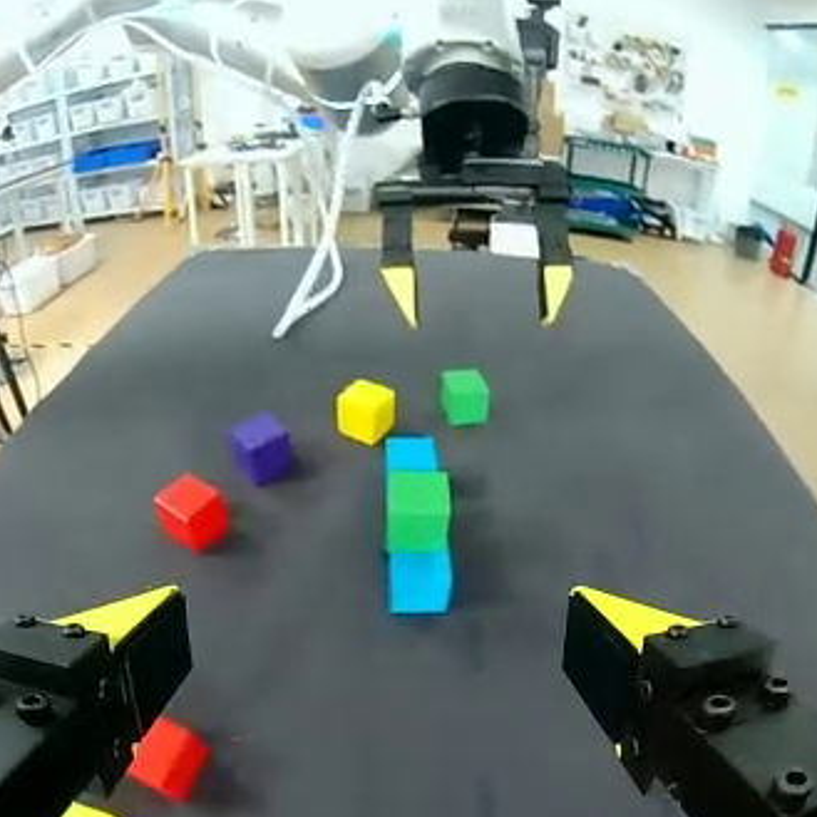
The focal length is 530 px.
1. If a box is put right beside the green cube @ (415,492) on its left-hand side in the picture, is it horizontally closer to the red cube @ (189,505) than the green cube @ (415,492) is?
A: yes
B: no
A
2. In Hebrew reading order, which of the red cube @ (189,505) or the centred yellow cube @ (366,406) would be read last?
A: the centred yellow cube
B: the red cube
B
3. Leaving out the nearer of the centred yellow cube @ (366,406) and the green cube @ (415,492) to the camera, is the green cube @ (415,492) the one left?
A: yes
B: no
B
